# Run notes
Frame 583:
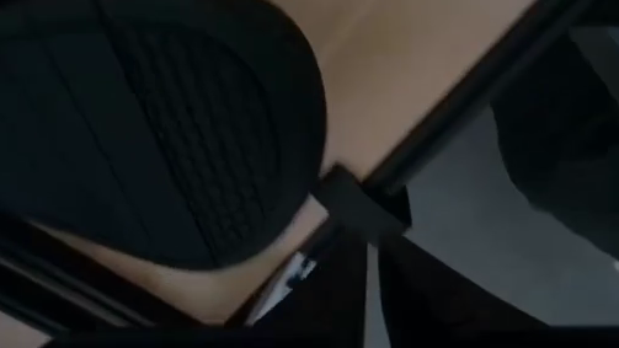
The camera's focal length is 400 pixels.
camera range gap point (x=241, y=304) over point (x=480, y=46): 4.3 in
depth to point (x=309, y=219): 10.1 in
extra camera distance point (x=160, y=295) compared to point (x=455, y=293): 9.6 in
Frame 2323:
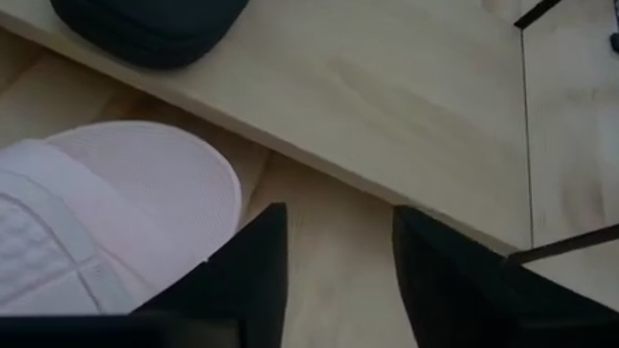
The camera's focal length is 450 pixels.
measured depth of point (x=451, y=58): 11.9 in
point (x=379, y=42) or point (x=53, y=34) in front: Point (x=53, y=34)
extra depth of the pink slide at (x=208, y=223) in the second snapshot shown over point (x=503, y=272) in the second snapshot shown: 5.8 in
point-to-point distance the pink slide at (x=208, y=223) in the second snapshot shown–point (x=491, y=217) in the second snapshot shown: 6.2 in
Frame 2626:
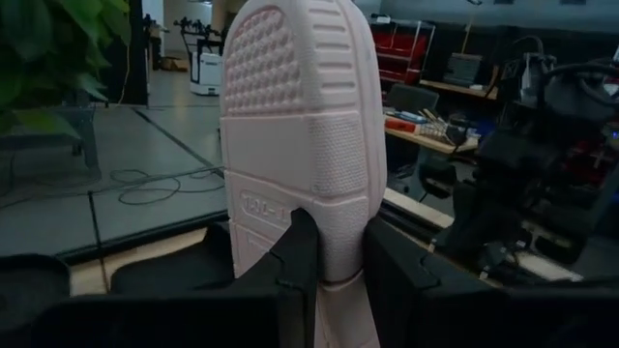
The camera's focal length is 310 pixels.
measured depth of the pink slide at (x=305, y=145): 3.7 in
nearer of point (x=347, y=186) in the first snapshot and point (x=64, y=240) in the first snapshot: Point (x=347, y=186) in the first snapshot
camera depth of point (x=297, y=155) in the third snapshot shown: 3.8 in
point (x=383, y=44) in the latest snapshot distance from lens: 190.4 in
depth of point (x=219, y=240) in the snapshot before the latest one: 8.6 in
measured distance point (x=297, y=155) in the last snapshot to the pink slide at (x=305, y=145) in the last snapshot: 0.2 in
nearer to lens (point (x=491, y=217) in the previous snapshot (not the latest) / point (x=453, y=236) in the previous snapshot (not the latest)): Point (x=453, y=236) in the previous snapshot (not the latest)
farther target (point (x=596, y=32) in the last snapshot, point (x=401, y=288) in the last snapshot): Point (x=596, y=32) in the last snapshot
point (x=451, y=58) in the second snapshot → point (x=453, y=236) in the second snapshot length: 9.6 in
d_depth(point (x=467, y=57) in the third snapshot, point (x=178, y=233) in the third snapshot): 154.8 in
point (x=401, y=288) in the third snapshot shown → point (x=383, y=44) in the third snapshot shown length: 209.1 in
